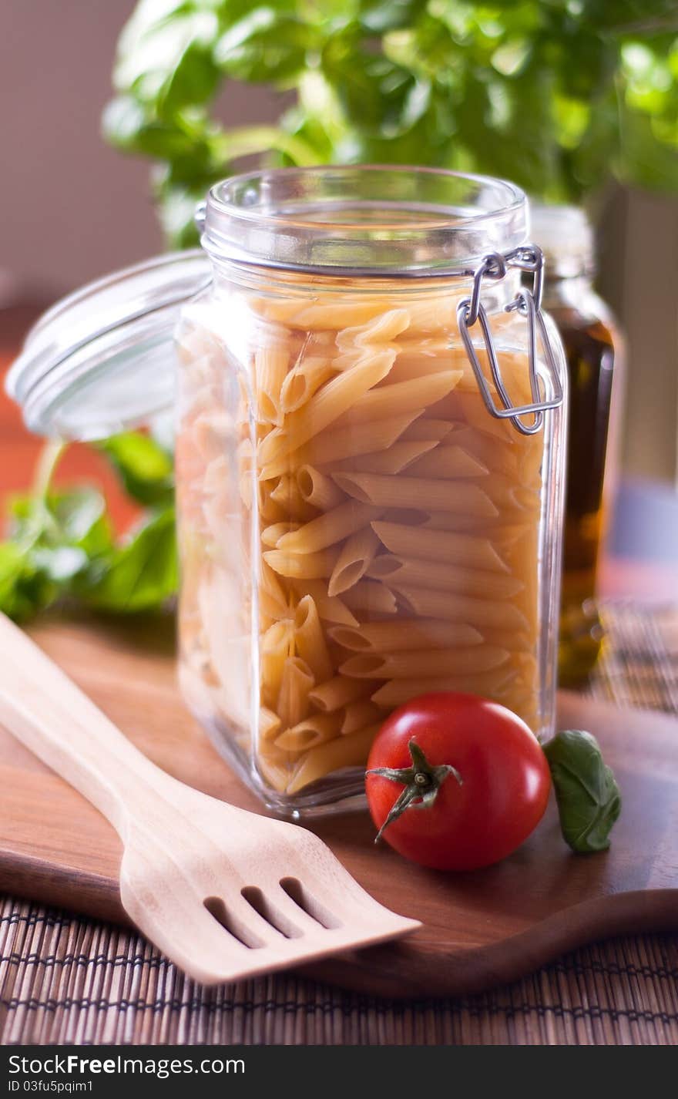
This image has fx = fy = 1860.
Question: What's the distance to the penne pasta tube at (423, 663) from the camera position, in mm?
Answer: 546mm

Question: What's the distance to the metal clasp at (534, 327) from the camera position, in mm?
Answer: 528mm

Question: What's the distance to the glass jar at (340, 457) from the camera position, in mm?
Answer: 522mm

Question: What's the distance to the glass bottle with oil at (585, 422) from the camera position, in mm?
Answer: 638mm

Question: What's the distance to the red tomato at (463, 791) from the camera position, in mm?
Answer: 504mm

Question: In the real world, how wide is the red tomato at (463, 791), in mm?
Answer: 50mm

